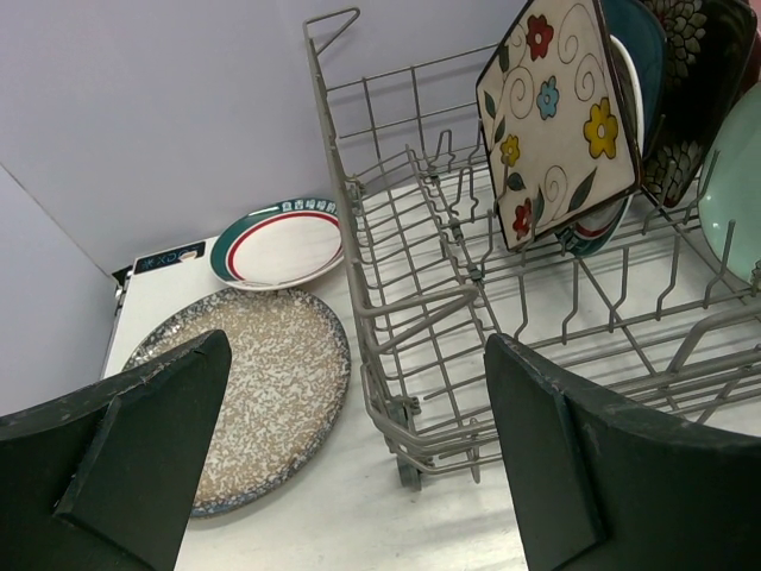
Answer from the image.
**Question:** From which side should air be blown at the cream flowered square plate at x=559, y=136 to move it toward the photo's middle, left or right?
**Answer:** Right

**Question:** Which vertical rule-of-thirds line is the dish rack at x=648, y=318 nearer to: right or left?
**Answer:** Right

